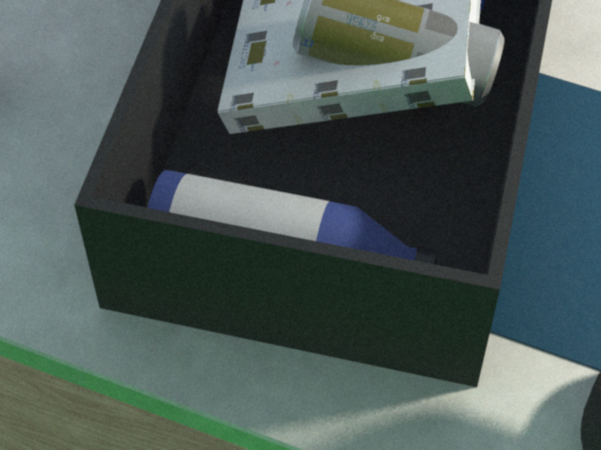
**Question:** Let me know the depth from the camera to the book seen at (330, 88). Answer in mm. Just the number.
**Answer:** 854

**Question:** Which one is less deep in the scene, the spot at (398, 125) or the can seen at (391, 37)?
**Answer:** can seen at (391, 37)

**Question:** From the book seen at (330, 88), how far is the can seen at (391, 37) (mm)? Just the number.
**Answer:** 53

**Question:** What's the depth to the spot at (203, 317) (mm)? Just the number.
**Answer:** 860

